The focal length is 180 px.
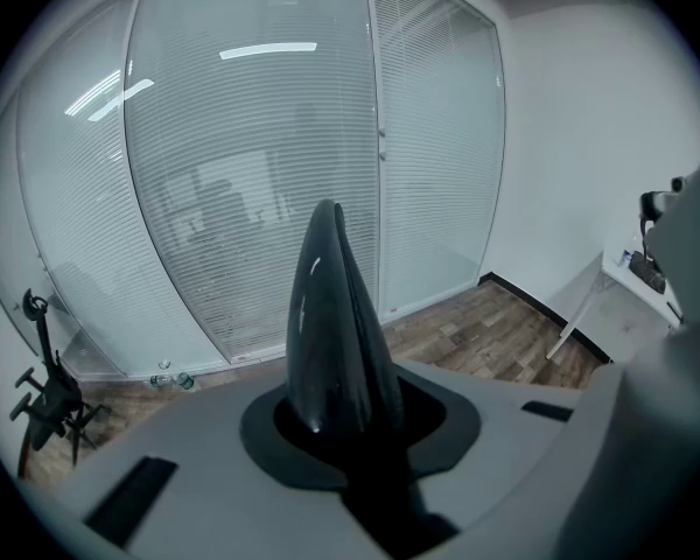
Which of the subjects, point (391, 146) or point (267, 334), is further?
point (267, 334)

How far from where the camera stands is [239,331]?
103.7 cm

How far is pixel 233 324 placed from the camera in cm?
99.8

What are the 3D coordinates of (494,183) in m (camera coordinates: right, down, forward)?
(1.205, -0.801, 1.097)

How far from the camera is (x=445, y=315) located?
55.72 inches

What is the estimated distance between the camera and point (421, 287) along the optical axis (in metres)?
1.390

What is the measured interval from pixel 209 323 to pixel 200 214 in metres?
0.672

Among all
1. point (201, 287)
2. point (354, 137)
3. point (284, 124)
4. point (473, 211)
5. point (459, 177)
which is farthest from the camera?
point (473, 211)

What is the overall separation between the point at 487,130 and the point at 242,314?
2.111 meters

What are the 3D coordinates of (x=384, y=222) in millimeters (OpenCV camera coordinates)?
(198, -334, 973)

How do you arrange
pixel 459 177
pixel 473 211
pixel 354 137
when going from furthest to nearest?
1. pixel 473 211
2. pixel 459 177
3. pixel 354 137

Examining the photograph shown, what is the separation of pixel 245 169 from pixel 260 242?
0.347m

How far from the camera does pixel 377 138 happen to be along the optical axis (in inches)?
28.44

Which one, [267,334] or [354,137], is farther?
[267,334]

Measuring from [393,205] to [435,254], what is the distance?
568mm

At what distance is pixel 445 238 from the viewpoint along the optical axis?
120.4cm

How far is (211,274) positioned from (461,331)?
175.4 cm

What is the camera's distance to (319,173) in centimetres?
74.1

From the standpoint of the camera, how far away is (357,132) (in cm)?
68.3

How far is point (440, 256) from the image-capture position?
4.194ft

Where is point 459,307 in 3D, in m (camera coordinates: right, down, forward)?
(1.015, 0.264, 1.476)

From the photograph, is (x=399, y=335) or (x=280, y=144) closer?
(x=280, y=144)

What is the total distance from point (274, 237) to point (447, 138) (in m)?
1.166
